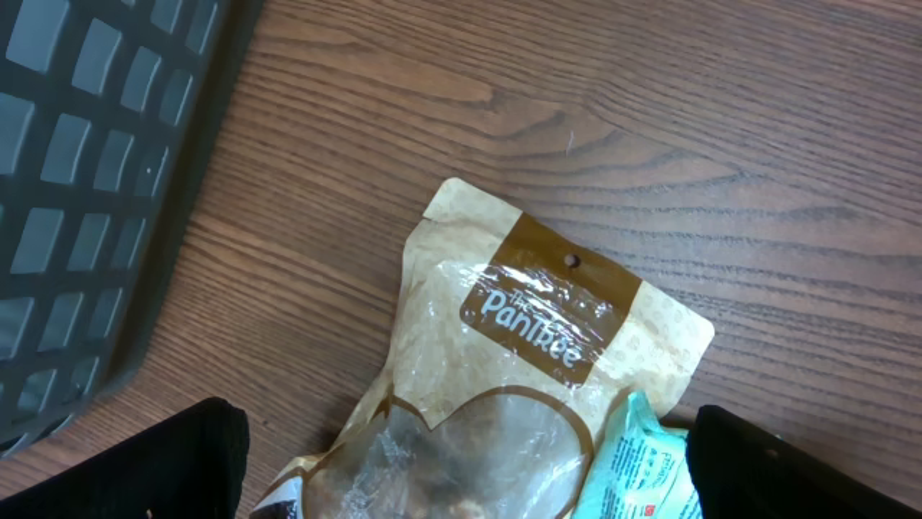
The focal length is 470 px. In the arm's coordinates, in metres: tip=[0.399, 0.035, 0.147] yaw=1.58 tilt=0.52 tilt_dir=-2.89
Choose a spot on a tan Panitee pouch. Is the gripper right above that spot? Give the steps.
Tan Panitee pouch: at (536, 332)
Going straight down, the gripper lands at: (496, 343)
Gap right in the image ≈ 0.019 m
Gap up in the image ≈ 0.006 m
Image right, in the arm's axes = (cos(yaw), sin(yaw)) = (cos(1.58), sin(1.58)) = (-0.009, 1.000)
Image up, in the arm's axes = (-sin(yaw), cos(yaw)) = (-1.000, -0.009)
Move = gap right * image right + gap up * image up = 0.019 * (-0.009, 1.000) + 0.006 * (-1.000, -0.009) = (-0.006, 0.019) m
New position = tip + move = (0.399, 0.035) + (-0.006, 0.019) = (0.393, 0.054) m
Length of the move = sqrt((-0.006)^2 + 0.019^2) = 0.01992 m
Lined up (within 0.02 m)? 0.01992 < 0.02, so yes
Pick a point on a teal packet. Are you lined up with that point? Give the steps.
Teal packet: at (638, 485)
Going straight down, the gripper lands at: (496, 343)
Gap right in the image ≈ 0.063 m
Gap up in the image ≈ -0.059 m
Image right, in the arm's axes = (cos(yaw), sin(yaw)) = (cos(1.58), sin(1.58)) = (-0.009, 1.000)
Image up, in the arm's axes = (-sin(yaw), cos(yaw)) = (-1.000, -0.009)
Move = gap right * image right + gap up * image up = 0.063 * (-0.009, 1.000) + (-0.059) * (-1.000, -0.009) = (0.058, 0.064) m
New position = tip + move = (0.399, 0.035) + (0.058, 0.064) = (0.457, 0.099) m
Length of the move = sqrt(0.058^2 + 0.064^2) = 0.086 m
Lined up (within 0.02 m)? 0.086 >= 0.02, so no
